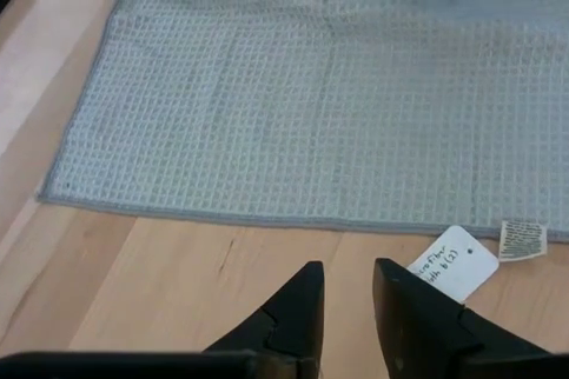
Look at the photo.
What does the white care label seen at (523, 243) measure across?
1.0 inches
what is distance between the white care label seen at (523, 243) and the white handwritten tag seen at (455, 265)
1.7 inches
I want to know how far the white care label seen at (523, 243) is from the camera.
8.9 inches
